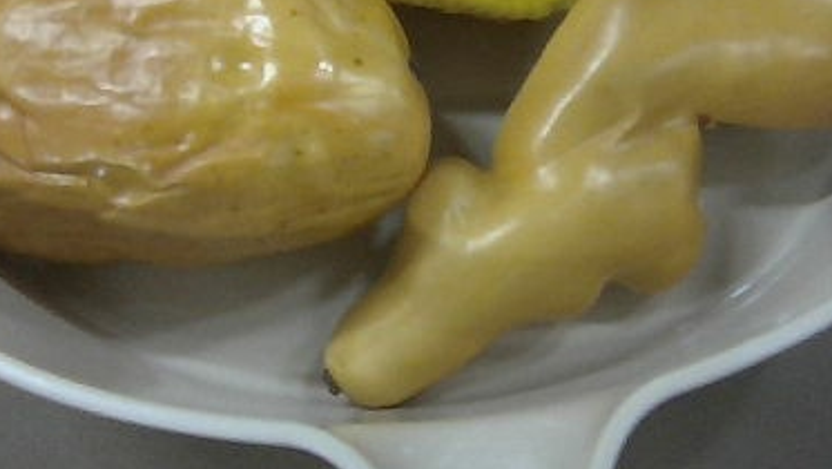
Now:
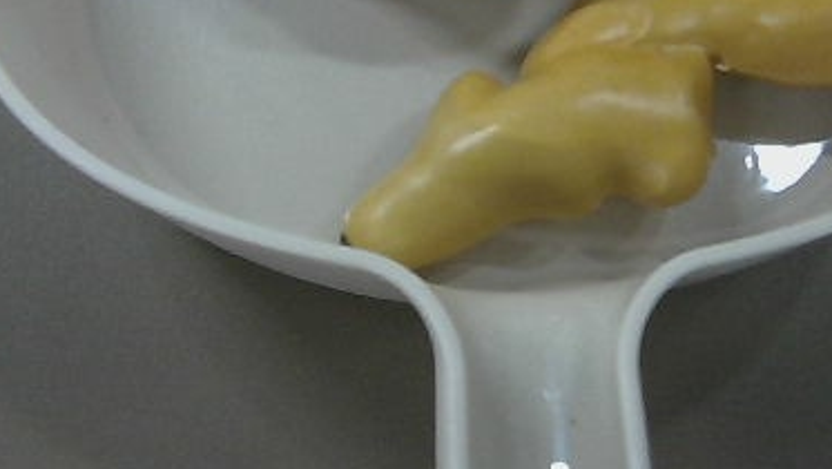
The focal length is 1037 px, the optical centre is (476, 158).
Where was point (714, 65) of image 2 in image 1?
moved
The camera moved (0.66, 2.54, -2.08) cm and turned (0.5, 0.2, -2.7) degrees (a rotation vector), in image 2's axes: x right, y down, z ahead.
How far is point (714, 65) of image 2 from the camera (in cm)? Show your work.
Same point in image 1: it moved, so can't triangulate
Depth ≈ 22.1 cm
